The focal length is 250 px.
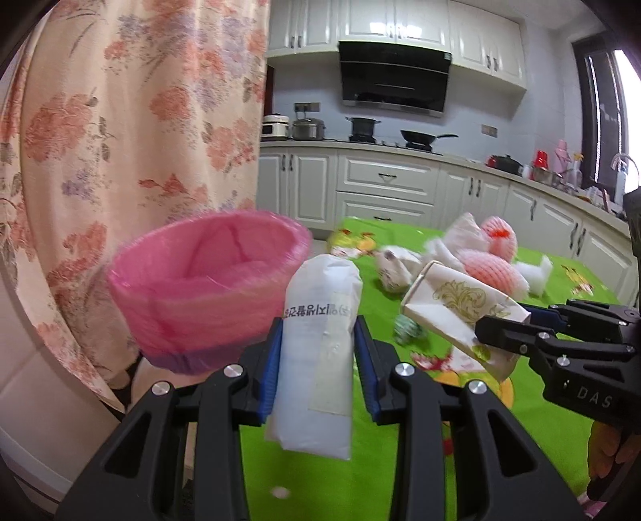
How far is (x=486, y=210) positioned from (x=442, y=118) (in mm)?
948

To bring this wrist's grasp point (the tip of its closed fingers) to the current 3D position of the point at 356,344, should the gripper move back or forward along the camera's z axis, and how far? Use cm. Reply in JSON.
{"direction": "back", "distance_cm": 2.9}

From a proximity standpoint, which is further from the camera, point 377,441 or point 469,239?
point 469,239

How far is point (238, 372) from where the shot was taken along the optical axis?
0.250ft

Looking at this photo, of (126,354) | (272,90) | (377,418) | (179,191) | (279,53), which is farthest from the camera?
(272,90)

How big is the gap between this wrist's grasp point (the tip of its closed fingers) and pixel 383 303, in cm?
19.0

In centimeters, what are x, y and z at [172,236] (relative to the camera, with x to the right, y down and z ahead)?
(-22.3, -4.2, 32.7)

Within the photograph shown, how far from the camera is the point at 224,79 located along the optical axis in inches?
17.12

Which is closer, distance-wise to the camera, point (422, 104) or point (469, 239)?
point (469, 239)

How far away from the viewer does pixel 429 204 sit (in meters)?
1.631

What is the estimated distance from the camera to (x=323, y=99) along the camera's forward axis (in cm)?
194.7

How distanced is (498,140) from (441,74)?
2.756 ft

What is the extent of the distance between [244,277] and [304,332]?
0.326ft

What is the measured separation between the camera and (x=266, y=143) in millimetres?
1751

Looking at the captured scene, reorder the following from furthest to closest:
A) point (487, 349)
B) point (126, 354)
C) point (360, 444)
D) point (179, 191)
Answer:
1. point (179, 191)
2. point (126, 354)
3. point (360, 444)
4. point (487, 349)

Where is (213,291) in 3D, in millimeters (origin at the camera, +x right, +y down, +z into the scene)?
(-79, 20, 172)

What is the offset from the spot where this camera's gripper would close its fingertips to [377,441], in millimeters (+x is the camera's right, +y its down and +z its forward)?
(44, 100, 19)

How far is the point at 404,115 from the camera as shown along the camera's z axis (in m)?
1.825

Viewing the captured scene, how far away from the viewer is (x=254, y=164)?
2.160 feet

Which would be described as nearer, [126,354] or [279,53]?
[126,354]

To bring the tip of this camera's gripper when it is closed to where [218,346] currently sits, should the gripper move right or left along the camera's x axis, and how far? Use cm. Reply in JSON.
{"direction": "left", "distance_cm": 8.7}

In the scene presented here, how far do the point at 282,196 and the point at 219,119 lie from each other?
1469mm

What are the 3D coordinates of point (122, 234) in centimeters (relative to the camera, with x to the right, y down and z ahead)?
(-32.9, -4.9, 31.5)

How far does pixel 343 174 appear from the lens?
5.639ft

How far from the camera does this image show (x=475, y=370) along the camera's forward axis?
0.654ft

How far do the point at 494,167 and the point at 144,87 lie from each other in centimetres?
222.4

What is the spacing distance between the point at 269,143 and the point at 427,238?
165.3cm
